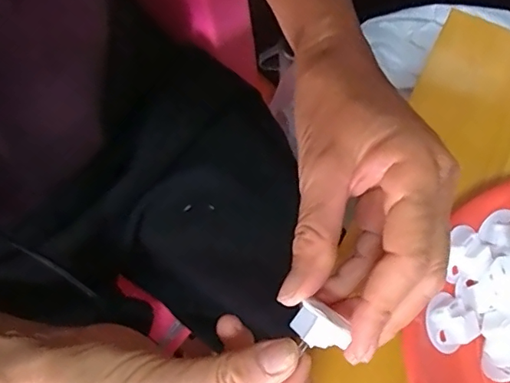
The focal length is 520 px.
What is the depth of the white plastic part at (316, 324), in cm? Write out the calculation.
Edge pixels: (289, 324), (349, 324)
Real size ≈ 2.5 cm
Size in pixels = 349 - 289 = 60 px
Depth = focal length · real size / size in pixels = 520 · 2.5 / 60 = 21.7 cm
